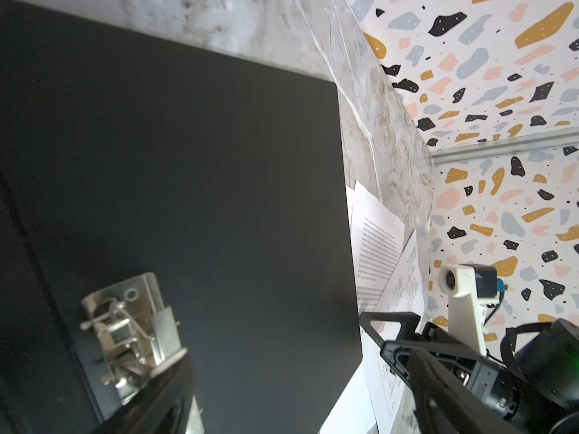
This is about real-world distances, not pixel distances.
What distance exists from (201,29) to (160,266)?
0.127 meters

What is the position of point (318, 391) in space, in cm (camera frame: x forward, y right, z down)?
(22.6, 2.9, 15.7)

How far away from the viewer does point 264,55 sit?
0.185 m

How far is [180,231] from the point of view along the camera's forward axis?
132 millimetres

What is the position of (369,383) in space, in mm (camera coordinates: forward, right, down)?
(319, 110, 214)

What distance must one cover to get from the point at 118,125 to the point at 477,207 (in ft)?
2.493

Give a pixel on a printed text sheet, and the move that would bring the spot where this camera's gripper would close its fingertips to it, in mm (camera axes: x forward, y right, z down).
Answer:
[377,240], offset (253, 124, -22)

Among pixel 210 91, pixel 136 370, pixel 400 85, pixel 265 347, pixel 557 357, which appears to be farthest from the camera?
pixel 400 85

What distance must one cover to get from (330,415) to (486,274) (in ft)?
0.697

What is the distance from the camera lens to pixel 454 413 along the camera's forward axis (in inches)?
2.39

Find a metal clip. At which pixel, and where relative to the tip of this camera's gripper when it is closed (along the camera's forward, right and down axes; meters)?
(129, 331), offset (0.021, -0.076, -0.006)

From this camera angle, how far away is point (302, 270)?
20.9 cm

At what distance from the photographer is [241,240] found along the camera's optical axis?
0.528 feet

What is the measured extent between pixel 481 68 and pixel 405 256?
31.5cm

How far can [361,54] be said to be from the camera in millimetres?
309

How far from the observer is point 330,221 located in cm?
24.5

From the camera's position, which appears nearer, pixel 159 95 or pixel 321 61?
pixel 159 95

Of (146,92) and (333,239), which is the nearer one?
(146,92)

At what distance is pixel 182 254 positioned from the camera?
132mm
